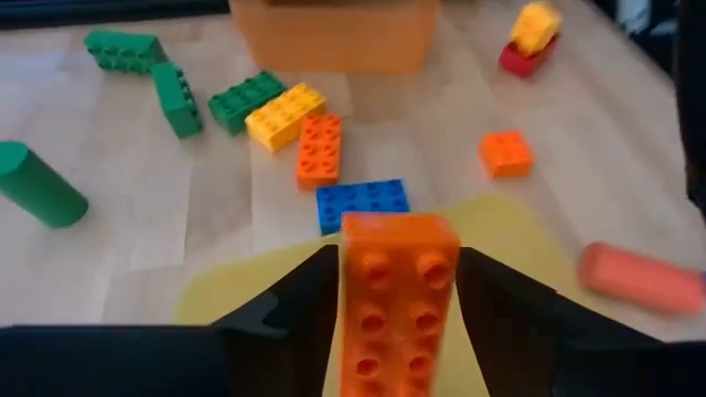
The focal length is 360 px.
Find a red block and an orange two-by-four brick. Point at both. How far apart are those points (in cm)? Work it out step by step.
Red block: pixel (519, 64), depth ~ 34.9 cm
Orange two-by-four brick: pixel (403, 247), depth ~ 9.2 cm
Offset in the image plane ~ 20.9 cm
Depth offset = 34.9 - 9.2 = 25.7 cm
Straight-line distance = sqrt(offset in the image plane**2 + depth offset**2) = sqrt(20.9**2 + 25.7**2) = 33.1 cm
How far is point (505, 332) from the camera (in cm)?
7.5
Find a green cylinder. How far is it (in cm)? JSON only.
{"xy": [35, 188], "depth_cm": 22.6}
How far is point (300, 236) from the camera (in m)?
0.257
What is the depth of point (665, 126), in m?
0.326
